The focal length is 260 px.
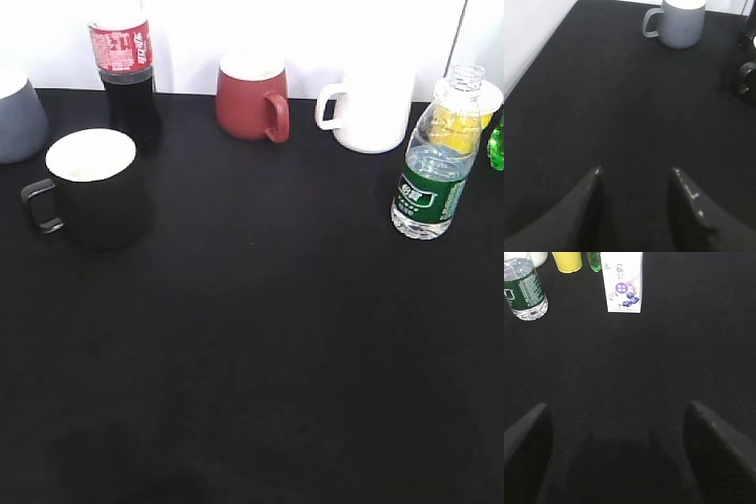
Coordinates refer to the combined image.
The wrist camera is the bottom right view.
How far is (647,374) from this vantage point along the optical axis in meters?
0.328

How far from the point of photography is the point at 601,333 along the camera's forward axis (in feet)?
1.223

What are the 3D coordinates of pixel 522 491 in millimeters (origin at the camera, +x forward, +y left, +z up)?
(86, 36, -37)

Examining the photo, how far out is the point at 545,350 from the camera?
1.176 feet

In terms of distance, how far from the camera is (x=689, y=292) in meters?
0.413

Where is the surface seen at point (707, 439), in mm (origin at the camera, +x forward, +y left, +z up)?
(98, -29, -23)

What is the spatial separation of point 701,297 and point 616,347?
0.533 ft

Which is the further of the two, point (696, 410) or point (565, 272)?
point (565, 272)

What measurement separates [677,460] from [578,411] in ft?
0.400

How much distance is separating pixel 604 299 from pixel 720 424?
1.169 feet

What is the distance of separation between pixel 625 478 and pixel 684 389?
0.401 ft

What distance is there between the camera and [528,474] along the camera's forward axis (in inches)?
3.62

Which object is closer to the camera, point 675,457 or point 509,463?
point 509,463

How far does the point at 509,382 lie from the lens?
0.331m

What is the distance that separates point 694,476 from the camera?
260 mm

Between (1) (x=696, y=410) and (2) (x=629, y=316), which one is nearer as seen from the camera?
(1) (x=696, y=410)

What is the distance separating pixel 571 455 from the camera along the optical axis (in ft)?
0.905
